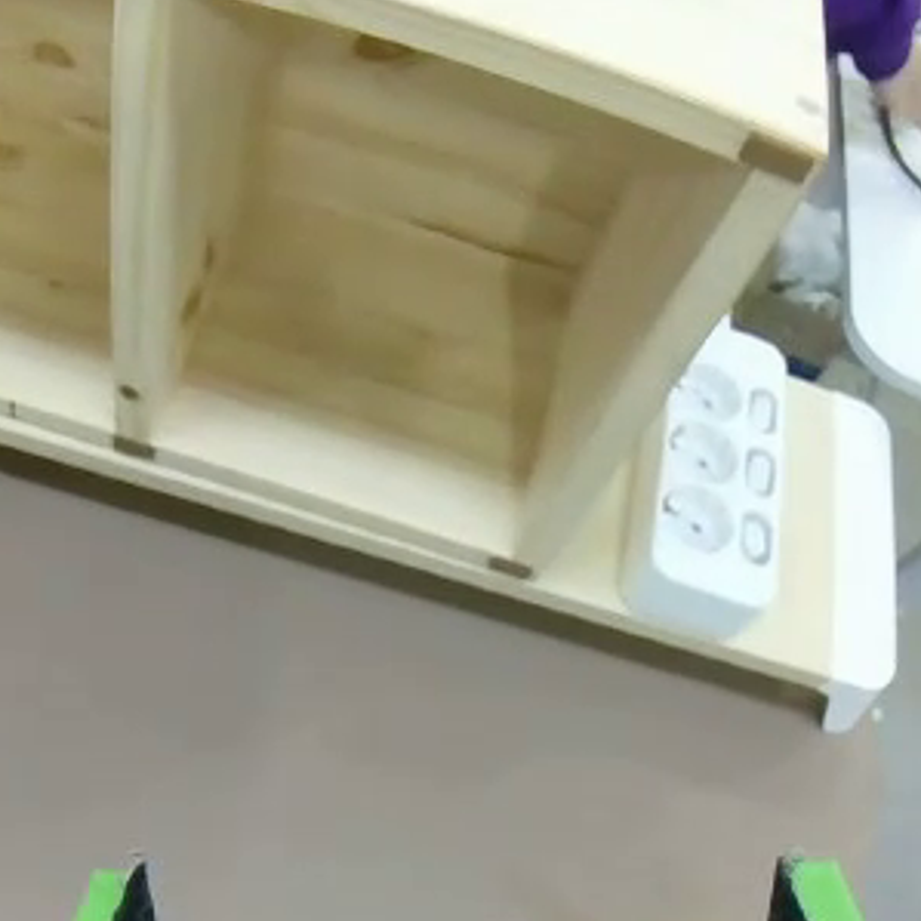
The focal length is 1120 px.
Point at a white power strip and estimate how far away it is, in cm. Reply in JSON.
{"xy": [703, 559], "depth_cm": 52.6}
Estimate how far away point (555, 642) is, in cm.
58.9
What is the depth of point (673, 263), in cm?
37.4
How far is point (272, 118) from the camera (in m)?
0.536
